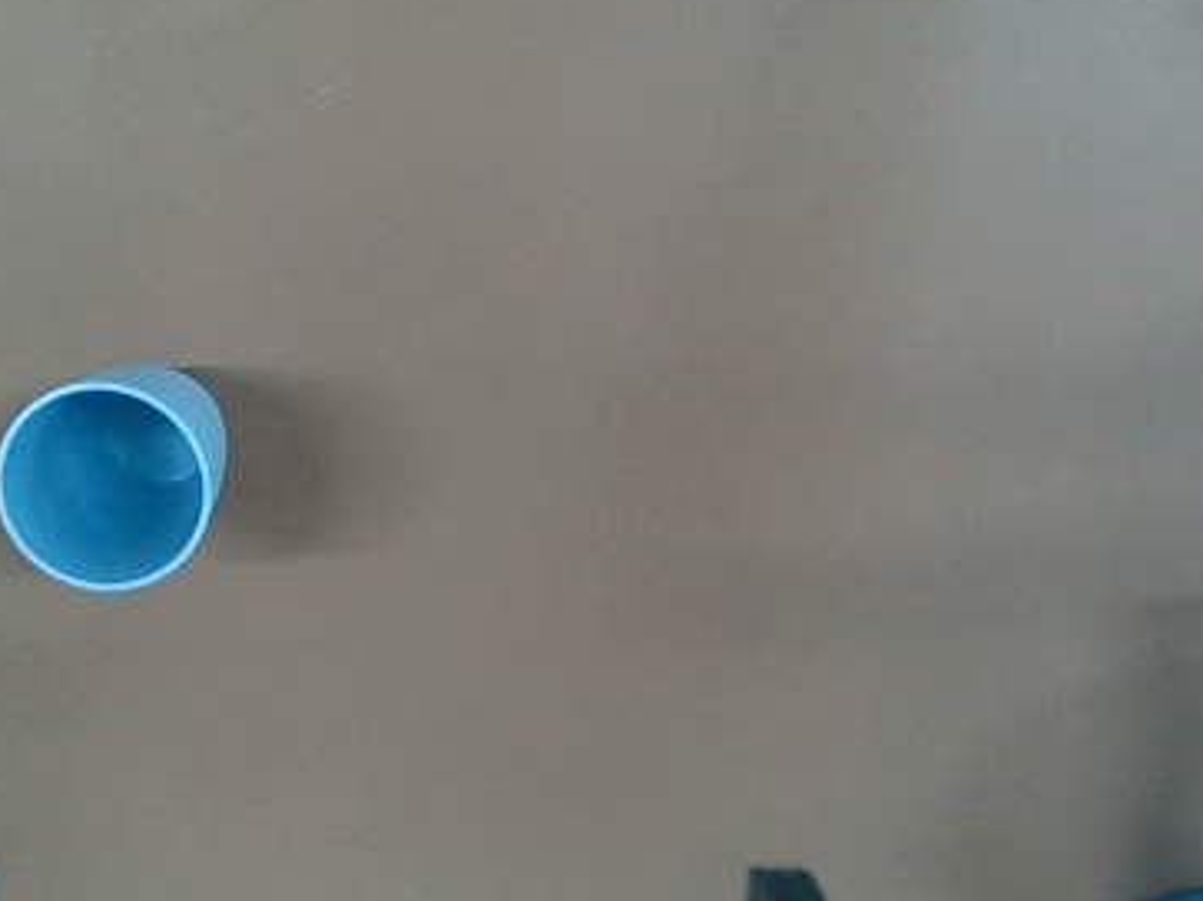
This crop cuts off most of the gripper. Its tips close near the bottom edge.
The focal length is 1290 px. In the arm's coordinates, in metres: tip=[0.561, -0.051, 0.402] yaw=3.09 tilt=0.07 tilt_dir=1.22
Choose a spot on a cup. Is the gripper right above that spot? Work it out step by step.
Cup: pixel (107, 468)
Spot straight below the gripper: (451, 397)
Error right in the image ≈ -0.148 m
Error up in the image ≈ -0.027 m
Image right, in the arm's axes = (cos(yaw), sin(yaw)) = (cos(3.09), sin(3.09)) = (-0.999, 0.052)
Image up, in the arm's axes = (-sin(yaw), cos(yaw)) = (-0.052, -0.999)
Move = error right * image right + error up * image up = -0.148 * (-0.999, 0.052) + (-0.027) * (-0.052, -0.999) = (0.149, 0.019) m
New position = tip + move = (0.561, -0.051) + (0.149, 0.019) = (0.710, -0.032) m
Distance to move = sqrt(0.149^2 + 0.019^2) = 0.150 m
Lined up (within 0.02 m)? 0.150 >= 0.02, so no
